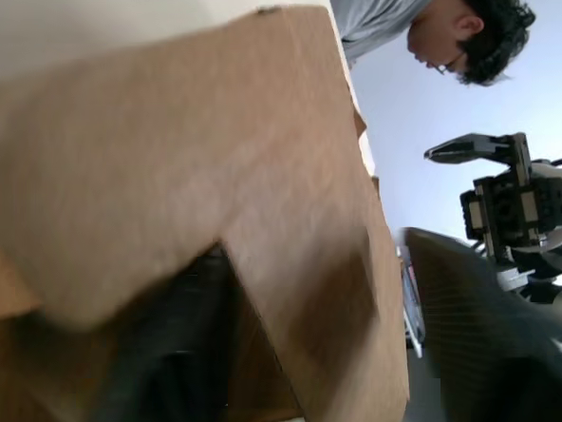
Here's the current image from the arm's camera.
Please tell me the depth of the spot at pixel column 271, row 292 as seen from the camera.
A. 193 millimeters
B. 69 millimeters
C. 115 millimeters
B
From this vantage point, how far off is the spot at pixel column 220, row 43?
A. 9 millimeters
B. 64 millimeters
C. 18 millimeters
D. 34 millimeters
B
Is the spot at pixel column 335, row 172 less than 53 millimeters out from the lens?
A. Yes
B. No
B
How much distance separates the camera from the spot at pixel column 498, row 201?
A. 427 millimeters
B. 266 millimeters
B
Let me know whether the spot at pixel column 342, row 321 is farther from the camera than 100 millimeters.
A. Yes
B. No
B
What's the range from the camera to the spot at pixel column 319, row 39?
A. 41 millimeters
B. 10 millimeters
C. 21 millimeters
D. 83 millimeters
D
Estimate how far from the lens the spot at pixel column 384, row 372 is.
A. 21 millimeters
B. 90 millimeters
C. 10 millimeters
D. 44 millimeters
B
